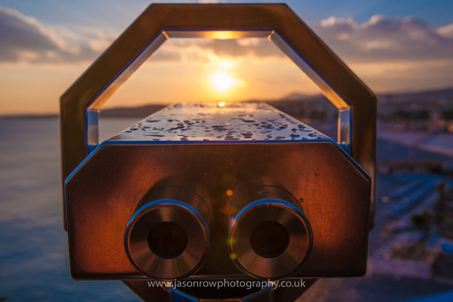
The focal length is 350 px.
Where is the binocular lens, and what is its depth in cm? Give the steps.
Pixel: (167, 236)
Opposite edges: (153, 278), (184, 189)
Size in the image = sqrt((184 - 153)^2 + (278 - 189)^2) = 94 px
True size ≈ 5.5 cm
Depth = focal length * true size / size in the image = 350 * 5.5 / 94 = 20.5 cm
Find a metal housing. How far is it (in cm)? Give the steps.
Pixel: (212, 173)
Opposite edges: (64, 187), (368, 184)
Size in the image = sqrt((368 - 64)^2 + (187 - 184)^2) = 304 px
True size ≈ 19.9 cm
Depth = focal length * true size / size in the image = 350 * 19.9 / 304 = 22.9 cm
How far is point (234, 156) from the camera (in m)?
0.228
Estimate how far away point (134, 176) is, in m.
0.227
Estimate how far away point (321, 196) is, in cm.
23.1
